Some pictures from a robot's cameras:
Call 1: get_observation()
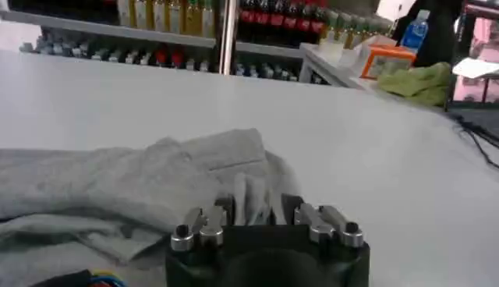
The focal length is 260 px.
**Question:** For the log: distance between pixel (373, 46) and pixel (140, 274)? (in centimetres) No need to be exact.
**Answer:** 82 cm

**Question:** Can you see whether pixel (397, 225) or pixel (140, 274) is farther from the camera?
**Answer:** pixel (397, 225)

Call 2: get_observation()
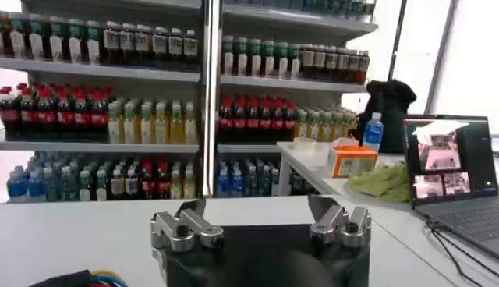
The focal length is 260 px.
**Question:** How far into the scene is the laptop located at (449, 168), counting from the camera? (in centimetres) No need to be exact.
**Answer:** 70 cm

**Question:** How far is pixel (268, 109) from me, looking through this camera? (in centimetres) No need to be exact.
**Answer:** 140 cm

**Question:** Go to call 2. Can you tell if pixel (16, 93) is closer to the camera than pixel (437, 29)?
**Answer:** yes

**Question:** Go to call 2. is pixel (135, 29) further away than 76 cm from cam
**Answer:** yes

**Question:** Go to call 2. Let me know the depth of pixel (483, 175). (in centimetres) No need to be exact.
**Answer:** 74 cm

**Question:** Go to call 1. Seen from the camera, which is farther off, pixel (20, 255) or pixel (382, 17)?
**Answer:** pixel (382, 17)

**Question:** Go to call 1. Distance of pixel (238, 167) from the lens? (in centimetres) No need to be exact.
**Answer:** 27 cm

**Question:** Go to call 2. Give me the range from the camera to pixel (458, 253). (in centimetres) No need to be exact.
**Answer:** 49 cm

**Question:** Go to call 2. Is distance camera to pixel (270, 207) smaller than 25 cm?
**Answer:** no

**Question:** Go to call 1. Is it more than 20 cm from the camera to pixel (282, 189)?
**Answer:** yes

